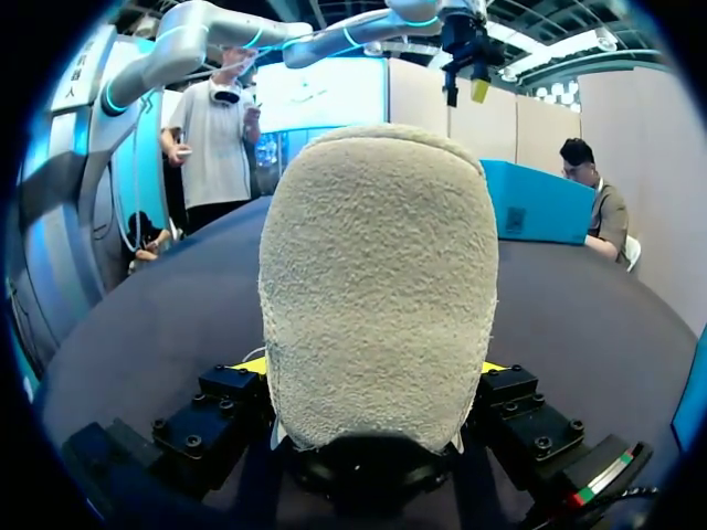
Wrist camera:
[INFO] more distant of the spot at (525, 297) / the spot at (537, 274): The spot at (537, 274)
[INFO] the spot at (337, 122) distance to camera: 60.4 inches
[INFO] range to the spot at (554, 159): 67.7 inches
